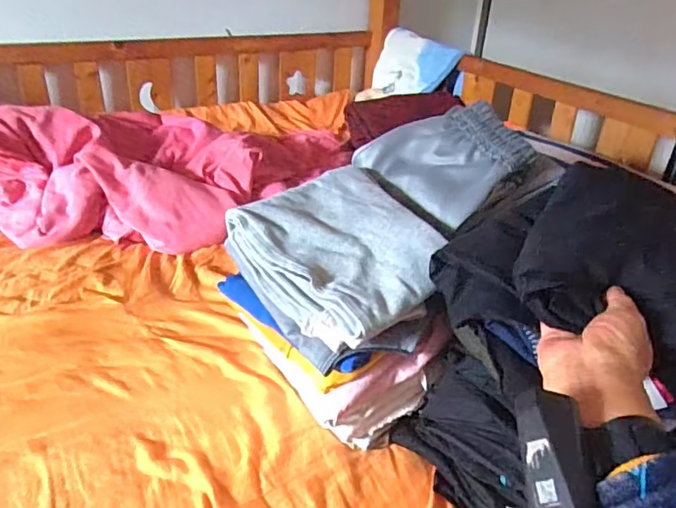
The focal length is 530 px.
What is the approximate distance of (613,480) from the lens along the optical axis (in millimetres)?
276

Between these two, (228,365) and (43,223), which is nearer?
(228,365)

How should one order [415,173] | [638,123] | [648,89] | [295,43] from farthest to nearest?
[648,89]
[295,43]
[638,123]
[415,173]

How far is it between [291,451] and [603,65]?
199.2 centimetres

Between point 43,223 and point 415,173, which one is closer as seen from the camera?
point 415,173

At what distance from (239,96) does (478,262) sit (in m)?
1.398

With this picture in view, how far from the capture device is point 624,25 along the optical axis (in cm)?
192.1

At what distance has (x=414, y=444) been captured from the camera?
605 mm

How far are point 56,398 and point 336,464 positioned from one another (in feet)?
1.142

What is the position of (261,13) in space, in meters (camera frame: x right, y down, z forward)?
(-0.280, -0.877, 1.940)

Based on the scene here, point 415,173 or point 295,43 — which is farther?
point 295,43

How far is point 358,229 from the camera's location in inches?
23.04

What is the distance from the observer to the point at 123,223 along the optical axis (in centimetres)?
96.4

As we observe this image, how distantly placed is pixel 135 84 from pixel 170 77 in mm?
104

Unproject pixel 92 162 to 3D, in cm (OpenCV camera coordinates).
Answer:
(-46.6, -17.3, 100.9)

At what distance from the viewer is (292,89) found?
1.790m

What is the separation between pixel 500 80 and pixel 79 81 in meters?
1.170

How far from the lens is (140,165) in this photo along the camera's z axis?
1029 millimetres

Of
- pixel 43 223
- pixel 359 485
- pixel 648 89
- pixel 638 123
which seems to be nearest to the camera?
pixel 359 485

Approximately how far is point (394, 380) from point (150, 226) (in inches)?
22.45

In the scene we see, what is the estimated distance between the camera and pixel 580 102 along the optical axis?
1199mm

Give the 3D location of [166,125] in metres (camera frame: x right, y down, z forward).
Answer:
(-0.404, -0.301, 1.251)

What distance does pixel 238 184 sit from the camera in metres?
1.046
